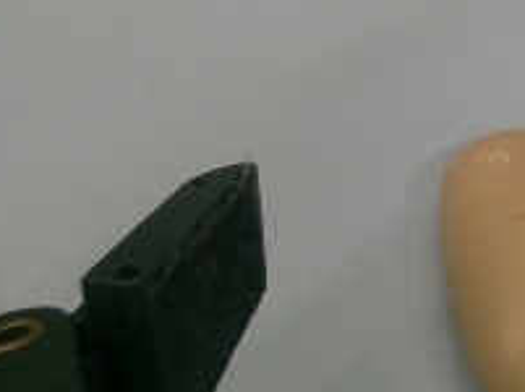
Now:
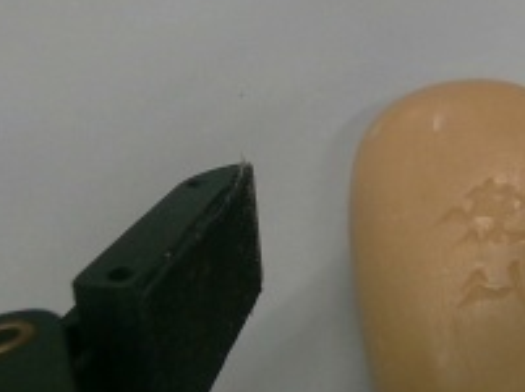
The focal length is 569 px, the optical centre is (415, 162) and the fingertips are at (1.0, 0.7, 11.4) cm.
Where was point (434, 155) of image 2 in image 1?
[506, 178]
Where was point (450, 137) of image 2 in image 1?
[516, 166]
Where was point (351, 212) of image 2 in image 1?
[443, 218]
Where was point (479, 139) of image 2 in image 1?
out of view
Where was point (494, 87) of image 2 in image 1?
out of view
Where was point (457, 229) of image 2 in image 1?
out of view
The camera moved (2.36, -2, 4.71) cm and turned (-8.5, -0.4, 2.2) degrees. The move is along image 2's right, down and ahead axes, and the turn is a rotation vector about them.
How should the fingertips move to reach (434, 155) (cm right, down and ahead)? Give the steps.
Match in image 1: (506, 178)
Lens distortion: small
Corrected for the turn = (506, 178) rotated by (8.5, 0.4, -2.2) degrees = (510, 90)
Disparity in x = 510 - 434 = 76 px
Pixels from centre = 510 - 415 = 95 px
Depth = (focal length * move right - pixels from centre * move ahead) / disparity = (569 * 2.36 - 95 * 4.71) / 76 = (1342.84 - 447.45) / 76 = 895.39 / 76 = 11.8 cm
Right of the camera = (x - centre x) * depth / focal length = (434 - 415) * 11.8 / 569 = 0.4 cm
Down from the camera = (y - centre y) * depth / focal length = (155 - 162) * 11.8 / 569 = -0.1 cm
Offset = (right, down, depth) - fingertips = (0.4, -0.1, 11.8) - (1.0, 0.7, 11.4) = (-0.6, -0.8, 0.4) cm
Would the fingertips close on that exact spot? maybe
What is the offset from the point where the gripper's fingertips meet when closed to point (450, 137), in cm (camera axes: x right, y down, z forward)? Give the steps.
Match in image 1: (516, 166)
Lens distortion: small
Corrected for the turn = (516, 166) rotated by (8.5, 0.4, -2.2) degrees = (520, 77)
Disparity in x = 520 - 450 = 70 px
Pixels from centre = 520 - 415 = 105 px
Depth = (focal length * move right - pixels from centre * move ahead) / disparity = (569 * 2.36 - 105 * 4.71) / 70 = (1342.84 - 494.55) / 70 = 848.29 / 70 = 12.1 cm
Right of the camera = (x - centre x) * depth / focal length = (450 - 415) * 12.1 / 569 = 0.7 cm
Down from the camera = (y - centre y) * depth / focal length = (137 - 162) * 12.1 / 569 = -0.5 cm
Offset = (right, down, depth) - fingertips = (0.7, -0.5, 12.1) - (1.0, 0.7, 11.4) = (-0.3, -1.2, 0.7) cm
Would the fingertips close on that exact spot? maybe
